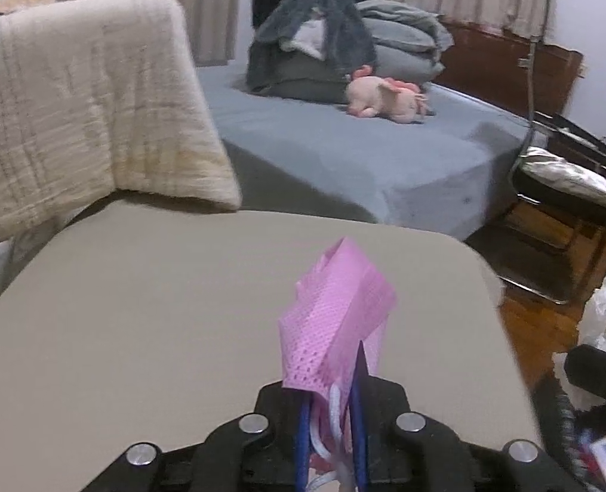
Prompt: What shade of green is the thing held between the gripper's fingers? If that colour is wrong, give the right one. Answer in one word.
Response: Pink

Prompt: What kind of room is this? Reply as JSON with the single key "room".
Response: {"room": "bedroom"}

Prompt: Estimate depth: pixel column 520, row 350. [centimetres] Format: JSON
Response: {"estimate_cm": 98.9}

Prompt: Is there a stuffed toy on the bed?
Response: Yes, there is a stuffed toy lying on the bed.

Prompt: How far away does the beige quilt near column 79, row 102 sit from the point where this was shot? [centimetres] Format: JSON
Response: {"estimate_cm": 36.0}

Prompt: whats closer to the camera the beige table near column 120, row 329 or the pink face mask near column 335, row 317
Format: JSON
Response: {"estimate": "pink face mask"}

